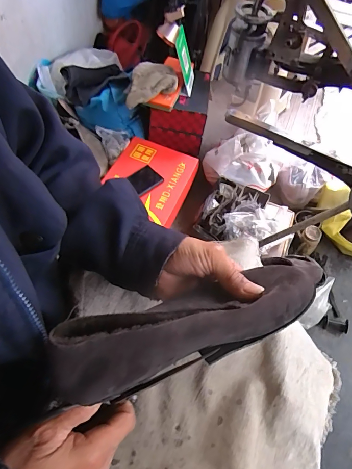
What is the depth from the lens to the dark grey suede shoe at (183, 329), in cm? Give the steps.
Opposite edges: (51, 368), (321, 283)
Actual size across the view: about 24.5 cm
Size in the image = sqrt((321 - 51)^2 + (368 - 283)^2) = 283 px
Focal length: about 330 px
Depth = focal length * actual size / size in the image = 330 * 24.5 / 283 = 28.6 cm
